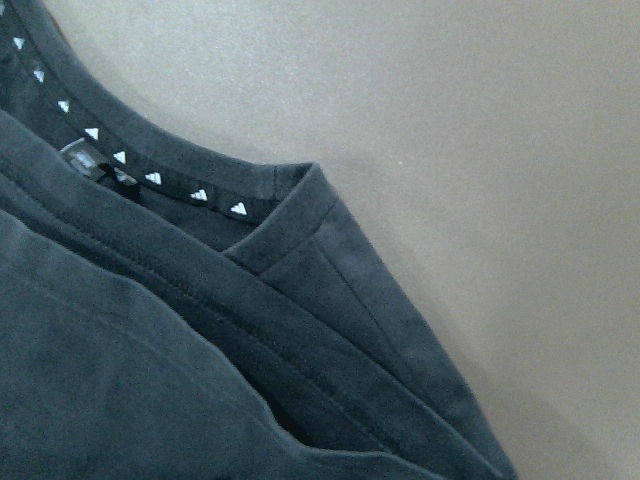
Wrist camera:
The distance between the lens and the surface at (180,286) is 179 millimetres.
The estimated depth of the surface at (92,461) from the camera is 179 millimetres.
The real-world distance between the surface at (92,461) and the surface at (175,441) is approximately 34 millimetres.
